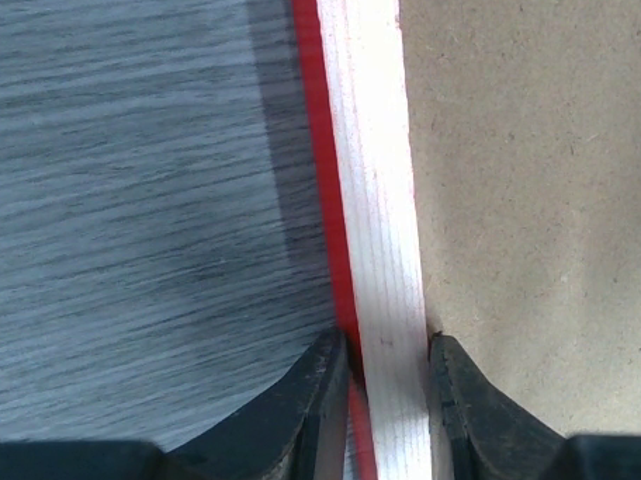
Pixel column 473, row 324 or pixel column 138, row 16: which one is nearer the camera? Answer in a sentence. Pixel column 138, row 16 is closer to the camera.
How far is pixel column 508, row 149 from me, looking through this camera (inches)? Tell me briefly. 5.4 inches or so.
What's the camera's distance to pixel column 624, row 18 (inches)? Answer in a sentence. Pixel column 624, row 18 sits about 5.3 inches away.
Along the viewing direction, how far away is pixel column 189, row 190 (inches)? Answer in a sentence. Its depth is about 5.2 inches.
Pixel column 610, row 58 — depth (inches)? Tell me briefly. 5.4 inches from the camera.
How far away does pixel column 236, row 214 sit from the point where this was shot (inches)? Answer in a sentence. It's 5.3 inches away.
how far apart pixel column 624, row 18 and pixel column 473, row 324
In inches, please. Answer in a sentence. I get 3.2 inches.
